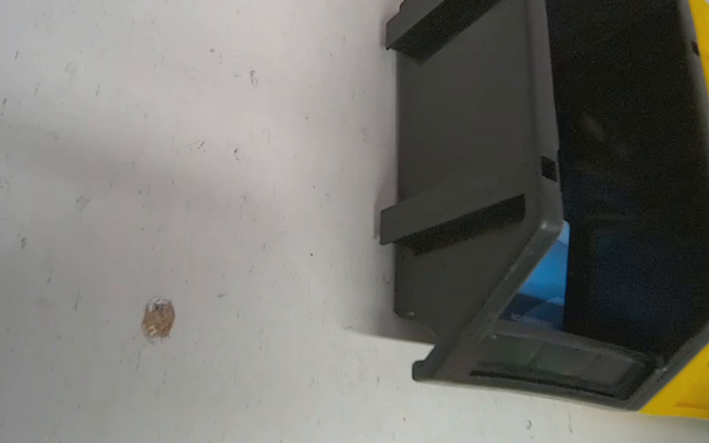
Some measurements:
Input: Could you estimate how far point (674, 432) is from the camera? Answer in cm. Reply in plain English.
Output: The estimated depth of point (674, 432) from the camera is 31.9cm.
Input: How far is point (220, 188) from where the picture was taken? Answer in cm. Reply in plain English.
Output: The camera is separated from point (220, 188) by 18.3cm.
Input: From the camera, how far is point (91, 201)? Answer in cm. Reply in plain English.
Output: In camera coordinates, point (91, 201) has a depth of 15.3cm.
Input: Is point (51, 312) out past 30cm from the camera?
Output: No.
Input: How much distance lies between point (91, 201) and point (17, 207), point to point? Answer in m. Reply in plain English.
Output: As the crow flies, point (91, 201) to point (17, 207) is 0.022m.
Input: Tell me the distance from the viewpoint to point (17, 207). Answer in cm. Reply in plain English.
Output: Point (17, 207) appears at a camera distance of 14.0cm.
